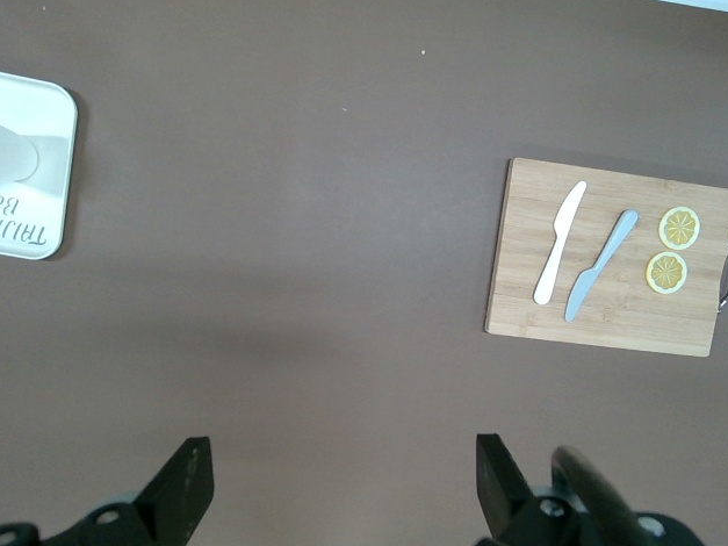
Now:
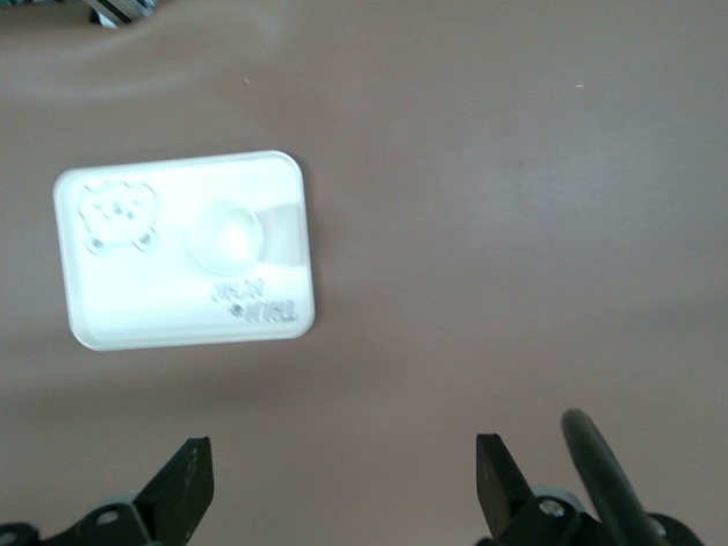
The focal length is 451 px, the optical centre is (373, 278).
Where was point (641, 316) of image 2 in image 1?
[351, 316]
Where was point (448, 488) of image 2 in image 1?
[154, 429]
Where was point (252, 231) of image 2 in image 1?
[17, 152]
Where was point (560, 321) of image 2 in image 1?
[282, 304]
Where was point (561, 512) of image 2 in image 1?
on the gripper
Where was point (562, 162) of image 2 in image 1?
[315, 169]
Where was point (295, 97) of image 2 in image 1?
[89, 39]
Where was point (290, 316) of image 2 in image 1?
[37, 240]
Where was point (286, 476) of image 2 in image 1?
[0, 389]
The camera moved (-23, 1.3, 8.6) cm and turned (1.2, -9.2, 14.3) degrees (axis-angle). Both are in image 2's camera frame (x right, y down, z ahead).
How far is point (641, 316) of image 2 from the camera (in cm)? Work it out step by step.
Same point in image 1: (351, 316)
Lens distortion: small
Without the rotation = (351, 316) rotated by (-1.2, 9.2, -14.3) degrees = (434, 321)
Disparity in x = 434 - 641 = -207 px
Pixels from centre = 434 - 373 = 61 px
Depth = (focal length * move right - pixels from centre * move ahead) / disparity = (451 * (-23) - 61 * 8.6) / (-207) = (-10373 - 524.6) / (-207) = -10897.6 / (-207) = 52.6 cm
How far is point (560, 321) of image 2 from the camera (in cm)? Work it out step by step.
Same point in image 1: (282, 304)
Lens distortion: small
Without the rotation = (282, 304) rotated by (-1.2, 9.2, -14.3) degrees = (365, 325)
Disparity in x = 365 - 560 = -195 px
Pixels from centre = 365 - 373 = -8 px
Depth = (focal length * move right - pixels from centre * move ahead) / disparity = (451 * (-23) - (-8) * 8.6) / (-195) = (-10373 - (-68.8)) / (-195) = -10304.2 / (-195) = 52.8 cm
